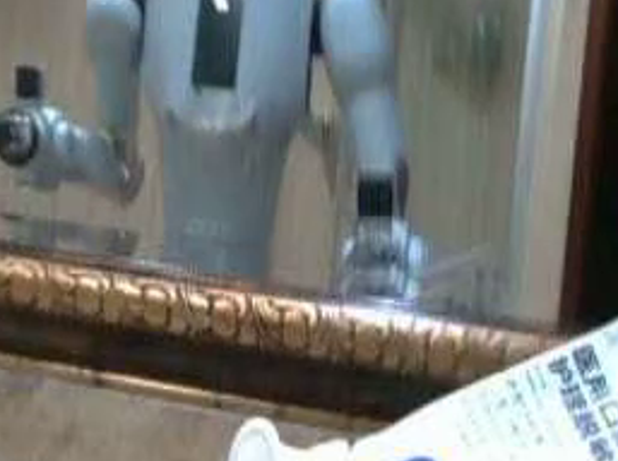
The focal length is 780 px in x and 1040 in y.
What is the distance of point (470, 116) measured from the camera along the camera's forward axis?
2.01 meters

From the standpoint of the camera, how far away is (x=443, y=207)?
2.01m

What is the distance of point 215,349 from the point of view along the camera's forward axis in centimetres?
42.9

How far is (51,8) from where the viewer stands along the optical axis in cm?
213.6

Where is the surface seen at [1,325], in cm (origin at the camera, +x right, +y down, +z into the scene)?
(-18.0, 4.2, 44.2)

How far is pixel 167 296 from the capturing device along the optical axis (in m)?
0.43

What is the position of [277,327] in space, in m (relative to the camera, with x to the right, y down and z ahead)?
(-0.018, 0.040, 0.420)

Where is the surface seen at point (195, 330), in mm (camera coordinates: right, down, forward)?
(-64, 42, 428)

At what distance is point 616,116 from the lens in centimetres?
118.7

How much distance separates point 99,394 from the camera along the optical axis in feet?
1.45

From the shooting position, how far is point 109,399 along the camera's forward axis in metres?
0.44

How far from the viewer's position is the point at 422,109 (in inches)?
78.67
